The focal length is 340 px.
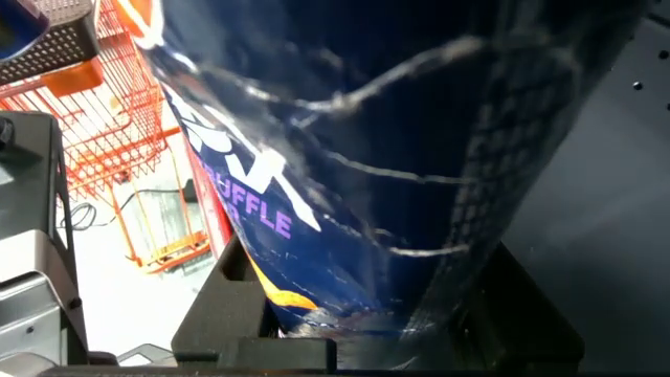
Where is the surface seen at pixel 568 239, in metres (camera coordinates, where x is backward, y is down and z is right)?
(-0.213, 0.032, 0.148)

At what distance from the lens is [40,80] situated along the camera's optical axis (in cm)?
56.6

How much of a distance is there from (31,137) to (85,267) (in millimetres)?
1060

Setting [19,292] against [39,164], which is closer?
[19,292]

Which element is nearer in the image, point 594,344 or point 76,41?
point 594,344

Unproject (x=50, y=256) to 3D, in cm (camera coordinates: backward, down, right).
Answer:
(-33.5, 6.7, -28.0)

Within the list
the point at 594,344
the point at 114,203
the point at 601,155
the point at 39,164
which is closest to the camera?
the point at 594,344

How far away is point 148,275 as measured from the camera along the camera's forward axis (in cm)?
118.8

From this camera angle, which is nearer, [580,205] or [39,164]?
[580,205]

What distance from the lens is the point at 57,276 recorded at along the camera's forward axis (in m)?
0.334

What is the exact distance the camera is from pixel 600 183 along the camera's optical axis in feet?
0.751

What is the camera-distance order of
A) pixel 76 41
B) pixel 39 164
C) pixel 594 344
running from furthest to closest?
pixel 76 41 → pixel 39 164 → pixel 594 344

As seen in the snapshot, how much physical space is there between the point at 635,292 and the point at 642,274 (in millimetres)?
12

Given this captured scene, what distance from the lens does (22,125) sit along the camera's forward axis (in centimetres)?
42.3

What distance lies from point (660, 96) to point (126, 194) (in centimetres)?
160.6

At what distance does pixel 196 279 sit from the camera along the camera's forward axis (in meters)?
1.153

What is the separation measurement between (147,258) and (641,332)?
1.349m

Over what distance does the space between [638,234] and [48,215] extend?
51.8 cm

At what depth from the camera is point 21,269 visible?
31.5 cm

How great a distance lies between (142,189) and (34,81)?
93.5 cm

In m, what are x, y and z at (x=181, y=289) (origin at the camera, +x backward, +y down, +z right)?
(-1.140, 0.341, -0.510)

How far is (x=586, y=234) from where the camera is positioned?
213 mm

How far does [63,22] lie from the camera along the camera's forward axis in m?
0.519
